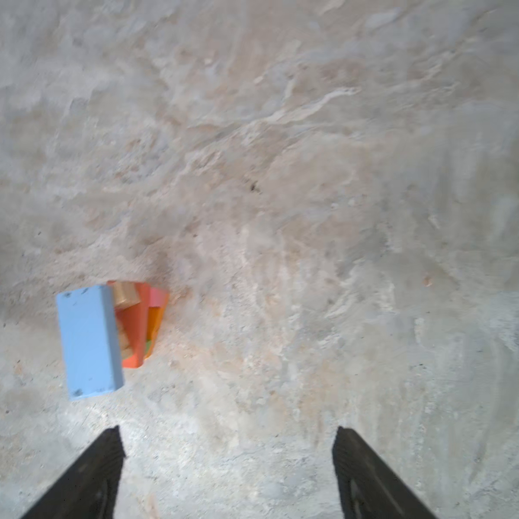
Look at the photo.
Q1. Ignoring left-right and up-down, how far ahead of the fingers along the tool axis is the blue block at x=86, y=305? Reply in plain English.
A1. Roughly 8.8 cm ahead of the tips.

Q2. Find the left/right offset of the blue block relative to the tips of the gripper. Reply in plain English.
A2. About 8.1 cm to the left.

